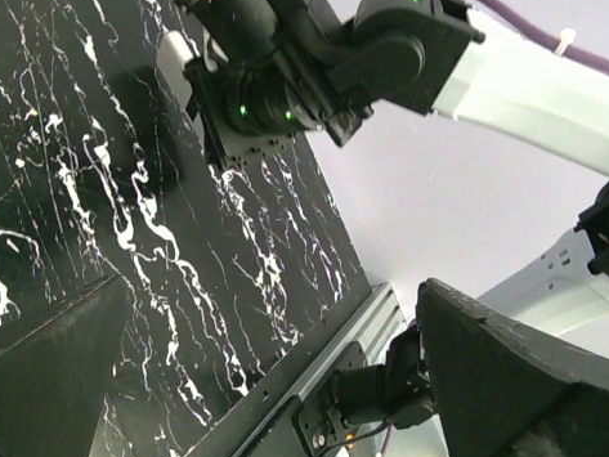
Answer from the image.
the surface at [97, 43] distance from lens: 18.2 inches
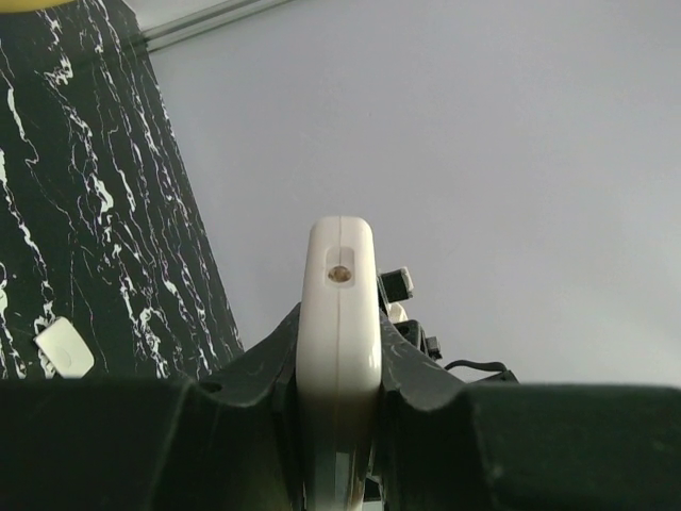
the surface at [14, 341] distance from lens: 11.4 inches
